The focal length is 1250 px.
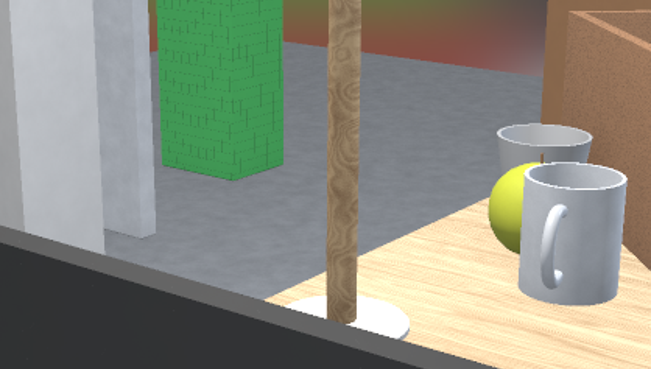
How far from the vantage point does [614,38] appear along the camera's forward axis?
1.070m

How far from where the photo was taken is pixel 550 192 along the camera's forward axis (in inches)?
35.75

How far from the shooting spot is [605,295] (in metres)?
0.929

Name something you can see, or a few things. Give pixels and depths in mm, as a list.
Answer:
- mug (572, 234): 909 mm

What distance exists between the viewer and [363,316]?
0.880 metres

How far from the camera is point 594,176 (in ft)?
3.166
